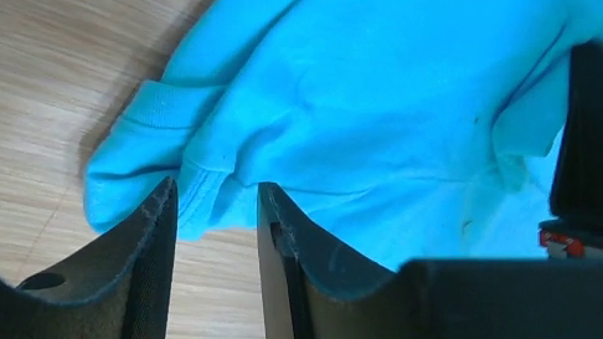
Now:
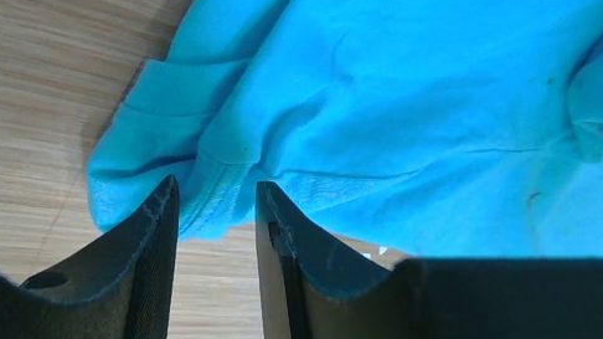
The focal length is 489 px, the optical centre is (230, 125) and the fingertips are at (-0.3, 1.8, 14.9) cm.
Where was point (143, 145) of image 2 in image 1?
[136, 153]
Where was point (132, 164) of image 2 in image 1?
[125, 169]
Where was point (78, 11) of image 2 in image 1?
[90, 38]
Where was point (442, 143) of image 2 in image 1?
[386, 168]
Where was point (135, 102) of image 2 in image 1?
[132, 115]
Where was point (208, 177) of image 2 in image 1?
[191, 182]
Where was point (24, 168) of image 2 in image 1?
[28, 170]
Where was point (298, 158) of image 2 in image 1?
[265, 172]
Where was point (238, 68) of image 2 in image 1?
[218, 92]
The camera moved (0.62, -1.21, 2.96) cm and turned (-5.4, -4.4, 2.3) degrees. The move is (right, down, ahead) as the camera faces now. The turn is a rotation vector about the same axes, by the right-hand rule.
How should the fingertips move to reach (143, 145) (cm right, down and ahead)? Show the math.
Same point in image 1: (136, 153)
Lens distortion: small
Corrected for the turn = (136, 153) rotated by (5.4, 4.4, -2.3) degrees = (175, 110)
Shift in y = 110 − 145 = -35 px
Pixels from centre = 110 − 125 = -15 px
Depth = (focal length × move down − pixels from centre × move ahead) / shift = (489 × (-1.21) − (-15) × 2.96) / (-35) = (-591.69 − (-44.4)) / (-35) = -547.29 / (-35) = 15.6 cm
Right of the camera = (x − centre x) × depth / focal length = (143 − 230) × 15.6 / 489 = -2.8 cm
Down from the camera = (y − centre y) × depth / focal length = (145 − 125) × 15.6 / 489 = 0.6 cm
Offset = (right, down, depth) − fingertips = (-2.8, 0.6, 15.6) − (-0.3, 1.8, 14.9) = (-2.5, -1.2, 0.7) cm
Between the fingers? maybe
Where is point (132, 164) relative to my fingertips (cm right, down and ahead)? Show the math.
Same point in image 1: (125, 169)
Lens distortion: small
Corrected for the turn = (125, 169) rotated by (5.4, 4.4, -2.3) degrees = (165, 126)
Shift in y = 126 − 164 = -38 px
Pixels from centre = 126 − 125 = 1 px
Depth = (focal length × move down − pixels from centre × move ahead) / shift = (489 × (-1.21) − 1 × 2.96) / (-38) = (-591.69 − 2.96) / (-38) = -594.65 / (-38) = 15.6 cm
Right of the camera = (x − centre x) × depth / focal length = (132 − 230) × 15.6 / 489 = -3.1 cm
Down from the camera = (y − centre y) × depth / focal length = (164 − 125) × 15.6 / 489 = 1.2 cm
Offset = (right, down, depth) − fingertips = (-3.1, 1.2, 15.6) − (-0.3, 1.8, 14.9) = (-2.8, -0.6, 0.7) cm
Between the fingers? maybe
